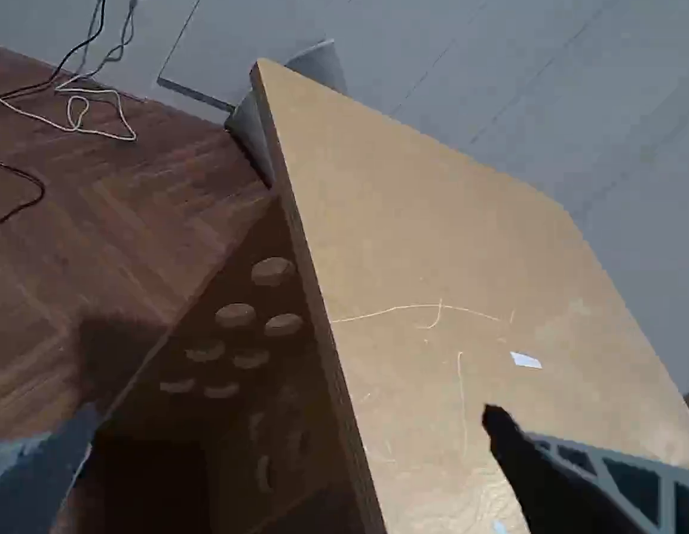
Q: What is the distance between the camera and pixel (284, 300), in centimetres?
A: 85.5
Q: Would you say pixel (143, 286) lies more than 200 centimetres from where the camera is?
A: No.
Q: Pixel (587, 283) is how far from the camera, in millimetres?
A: 797
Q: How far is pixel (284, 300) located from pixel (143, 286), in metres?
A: 0.585
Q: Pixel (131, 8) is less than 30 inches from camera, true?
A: No.
